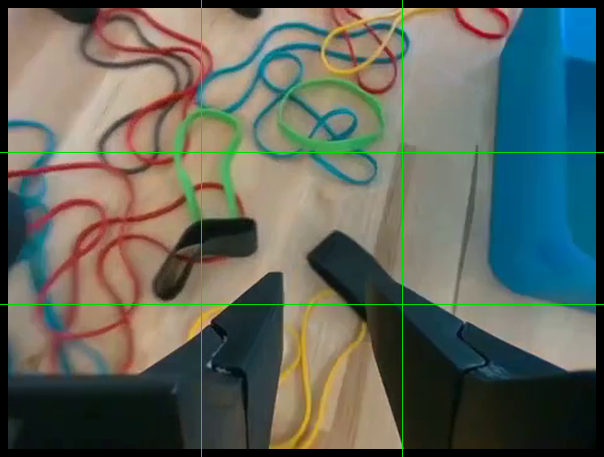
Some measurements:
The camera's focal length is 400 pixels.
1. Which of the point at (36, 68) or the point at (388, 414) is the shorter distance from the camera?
Going with the point at (388, 414).
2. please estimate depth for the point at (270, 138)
That's 0.223 m.
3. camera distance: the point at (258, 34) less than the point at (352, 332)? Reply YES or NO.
NO
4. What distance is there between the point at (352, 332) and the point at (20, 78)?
About 0.234 m.
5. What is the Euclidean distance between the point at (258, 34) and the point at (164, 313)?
Straight line: 0.178 m.
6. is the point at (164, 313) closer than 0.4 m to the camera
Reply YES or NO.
YES
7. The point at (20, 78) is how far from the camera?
I'd estimate 0.226 m.
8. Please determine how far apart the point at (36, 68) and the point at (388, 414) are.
My estimate is 0.267 m.
